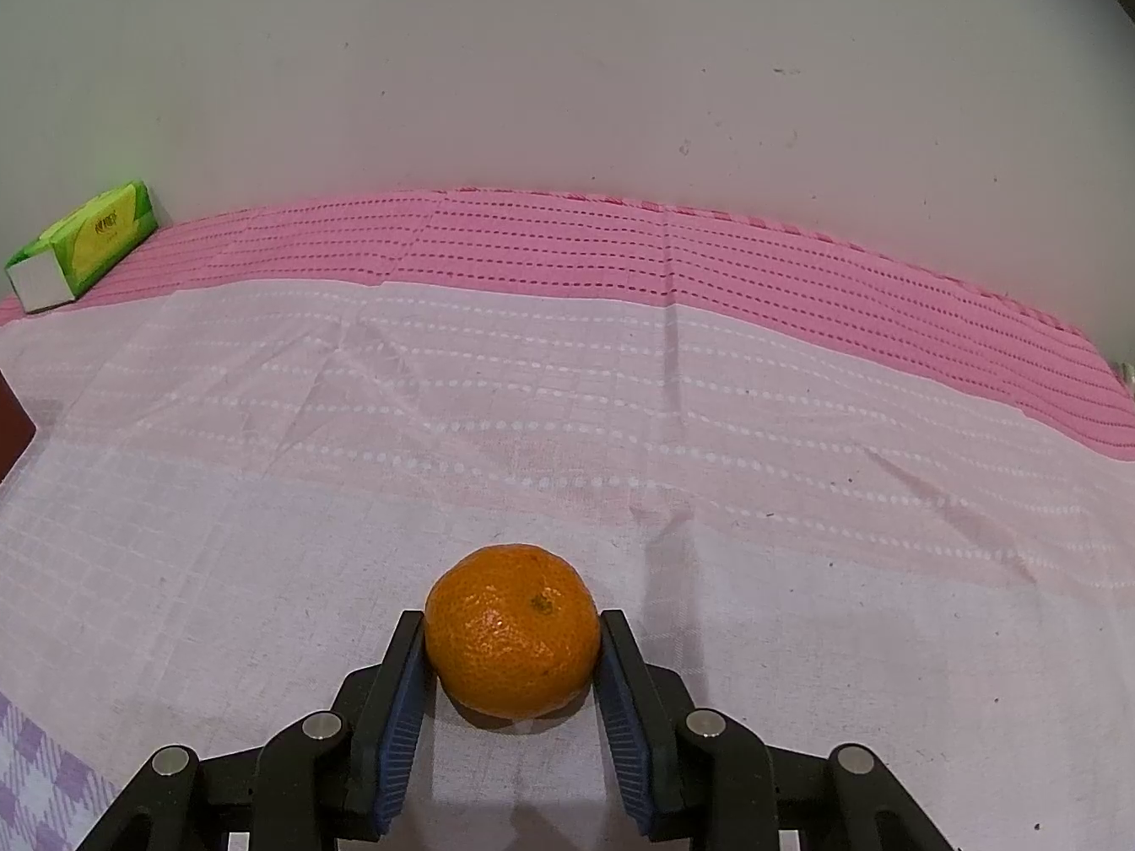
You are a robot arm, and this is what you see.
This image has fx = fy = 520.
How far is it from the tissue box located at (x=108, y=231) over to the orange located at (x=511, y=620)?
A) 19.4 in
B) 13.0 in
A) 19.4 in
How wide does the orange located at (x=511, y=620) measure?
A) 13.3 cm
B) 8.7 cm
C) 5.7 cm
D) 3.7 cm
D) 3.7 cm
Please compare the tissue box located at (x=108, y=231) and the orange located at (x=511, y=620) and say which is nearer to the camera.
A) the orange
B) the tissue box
A) the orange
